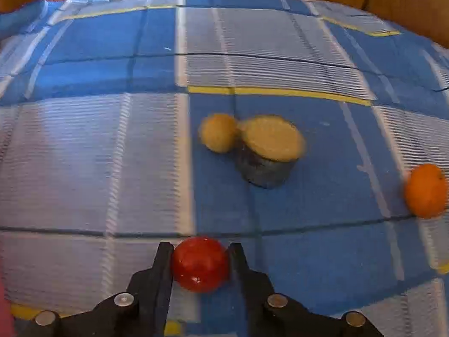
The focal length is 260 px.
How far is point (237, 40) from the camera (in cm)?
21.9
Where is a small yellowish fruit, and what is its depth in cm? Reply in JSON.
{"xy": [219, 132], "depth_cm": 14.4}
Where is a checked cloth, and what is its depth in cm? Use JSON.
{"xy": [307, 65], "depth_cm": 20.6}
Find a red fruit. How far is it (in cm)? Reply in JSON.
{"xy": [199, 263], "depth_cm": 10.4}
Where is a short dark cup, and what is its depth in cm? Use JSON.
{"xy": [268, 151], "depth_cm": 12.9}
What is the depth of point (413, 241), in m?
0.130
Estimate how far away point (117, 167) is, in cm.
14.9
